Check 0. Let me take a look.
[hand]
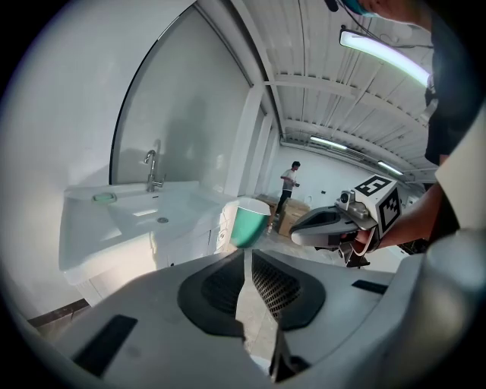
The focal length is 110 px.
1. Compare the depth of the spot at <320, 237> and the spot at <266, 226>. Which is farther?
spot at <266, 226>
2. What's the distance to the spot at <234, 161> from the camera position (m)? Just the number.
1.82
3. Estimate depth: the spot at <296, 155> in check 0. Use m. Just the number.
4.35
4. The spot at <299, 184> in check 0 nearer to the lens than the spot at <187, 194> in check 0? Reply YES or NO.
NO.
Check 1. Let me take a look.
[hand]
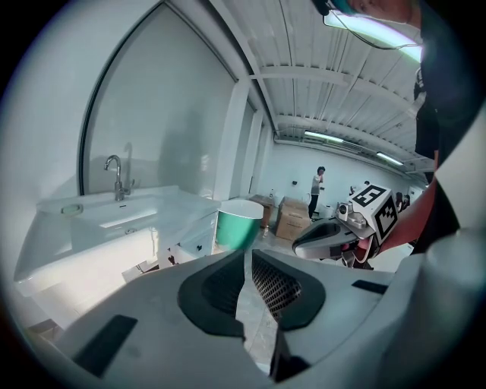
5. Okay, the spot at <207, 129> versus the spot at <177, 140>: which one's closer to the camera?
spot at <177, 140>
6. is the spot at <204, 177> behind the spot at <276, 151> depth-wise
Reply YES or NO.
NO.
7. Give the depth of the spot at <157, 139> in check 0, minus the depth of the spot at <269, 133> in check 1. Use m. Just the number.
-2.68
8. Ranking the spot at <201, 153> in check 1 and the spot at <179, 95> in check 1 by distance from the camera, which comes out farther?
spot at <201, 153> in check 1
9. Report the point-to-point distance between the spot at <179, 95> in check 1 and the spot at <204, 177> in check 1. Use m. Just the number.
0.99
